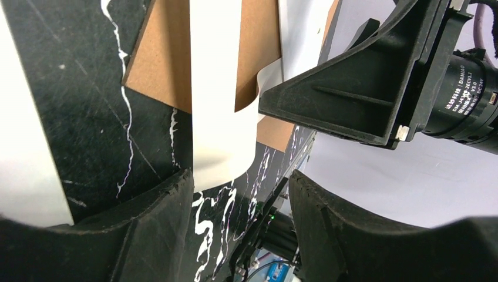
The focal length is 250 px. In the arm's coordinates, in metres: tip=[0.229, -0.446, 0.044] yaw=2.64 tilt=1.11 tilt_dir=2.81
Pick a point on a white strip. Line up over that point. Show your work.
White strip: at (33, 202)
Going straight down, the gripper lands at: (211, 162)
Gap right in the image ~ -0.077 m
Gap up in the image ~ 0.049 m, ignoring height (the point only appears below the landing spot because of the viewpoint)
Image right, in the arm's axes = (cos(yaw), sin(yaw)) = (cos(2.64), sin(2.64)) = (-0.877, 0.481)
Image up, in the arm's axes = (-sin(yaw), cos(yaw)) = (-0.481, -0.877)
Move = gap right * image right + gap up * image up = -0.077 * (-0.877, 0.481) + 0.049 * (-0.481, -0.877) = (0.044, -0.080) m
Target = tip + move = (0.229, -0.446) + (0.044, -0.080) = (0.273, -0.526) m
Length of the move = sqrt(0.044**2 + (-0.080)**2) = 0.091 m
Already lined up (within 0.02 m)? 0.091 >= 0.02, so no
